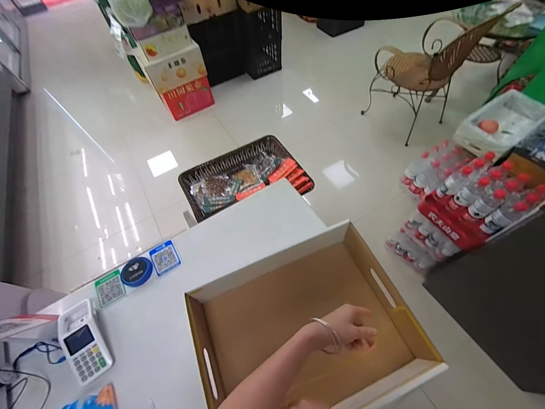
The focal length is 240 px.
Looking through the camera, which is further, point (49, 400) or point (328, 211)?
point (328, 211)

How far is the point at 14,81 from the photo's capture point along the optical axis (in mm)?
1833

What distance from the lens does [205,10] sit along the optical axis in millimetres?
1531

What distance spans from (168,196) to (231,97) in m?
1.00

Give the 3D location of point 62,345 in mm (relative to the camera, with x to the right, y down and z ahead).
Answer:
(-449, 302, 517)

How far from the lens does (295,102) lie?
103.57 inches

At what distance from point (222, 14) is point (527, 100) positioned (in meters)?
1.80

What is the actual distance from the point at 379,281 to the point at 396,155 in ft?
4.92

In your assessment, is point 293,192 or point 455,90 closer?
point 293,192

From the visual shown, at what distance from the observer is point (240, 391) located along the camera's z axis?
327 millimetres

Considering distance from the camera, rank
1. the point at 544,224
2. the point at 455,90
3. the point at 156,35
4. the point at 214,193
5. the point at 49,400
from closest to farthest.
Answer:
the point at 49,400, the point at 214,193, the point at 544,224, the point at 156,35, the point at 455,90

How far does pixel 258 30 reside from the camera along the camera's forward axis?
5.684 ft

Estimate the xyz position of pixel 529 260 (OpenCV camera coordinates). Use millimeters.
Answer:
(1291, 281, 1215)

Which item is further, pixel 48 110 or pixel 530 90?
pixel 48 110

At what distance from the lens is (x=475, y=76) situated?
1.76 meters

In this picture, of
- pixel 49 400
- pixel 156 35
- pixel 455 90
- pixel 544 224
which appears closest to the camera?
pixel 49 400

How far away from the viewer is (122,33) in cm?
153.3

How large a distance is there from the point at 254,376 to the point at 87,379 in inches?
16.26

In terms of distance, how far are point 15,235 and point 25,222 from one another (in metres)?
0.09

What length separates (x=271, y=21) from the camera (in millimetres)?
1800

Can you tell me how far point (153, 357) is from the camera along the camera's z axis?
550 millimetres

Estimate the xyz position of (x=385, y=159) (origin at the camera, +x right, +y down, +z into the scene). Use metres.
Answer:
(0.869, -0.347, 1.868)

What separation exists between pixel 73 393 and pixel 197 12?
1.87m
